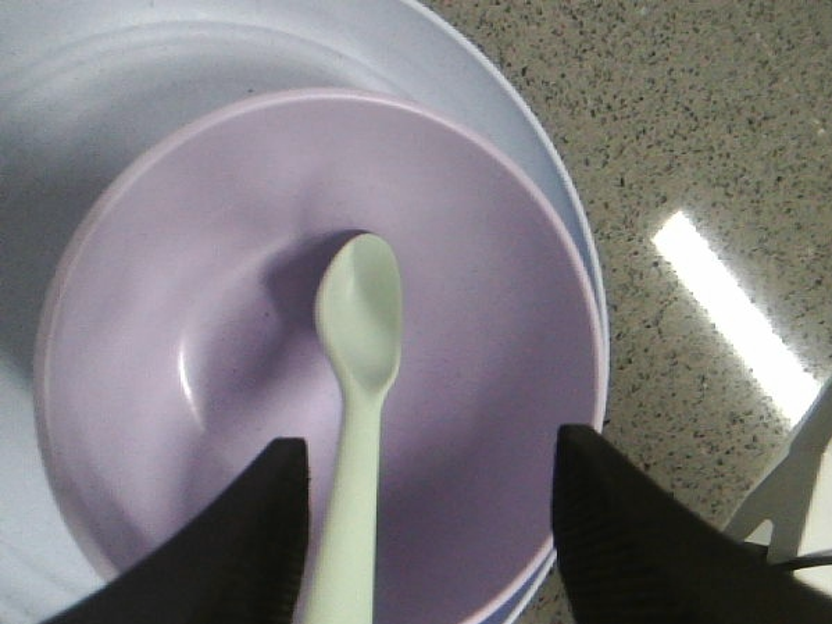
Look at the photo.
Q: From the wrist camera, does the spoon near 359,292 show up left or right of the gripper?
A: left
Q: Say whether the bowl near 181,357 is less than 4 centimetres from the pincer tips.
A: no
Q: Along the tool's pointing axis, how far past the tip is the spoon near 359,292? I need it in centimeters. Round it.
A: 9 centimetres
